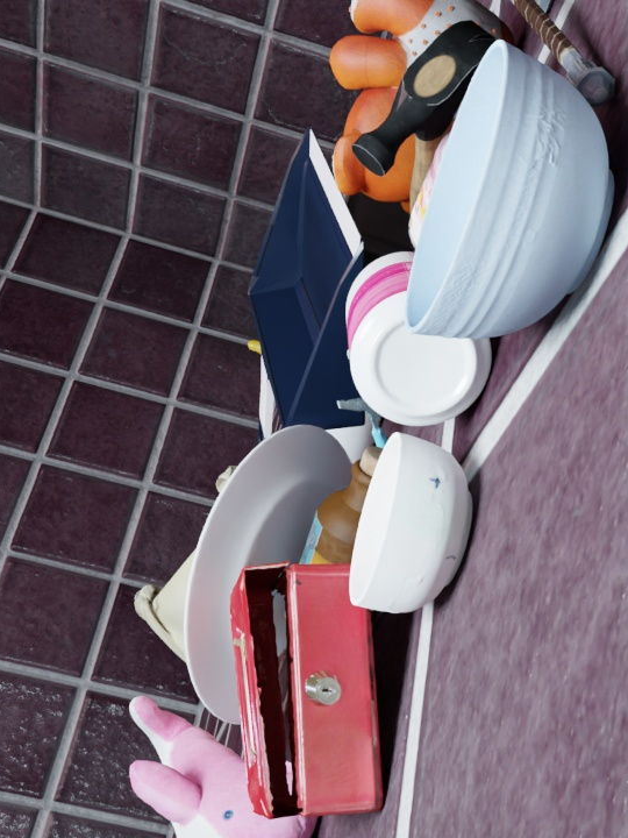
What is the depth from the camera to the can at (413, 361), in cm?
72.9
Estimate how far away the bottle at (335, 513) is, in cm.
80.1
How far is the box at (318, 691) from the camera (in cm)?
70.0
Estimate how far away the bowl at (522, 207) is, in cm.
53.8
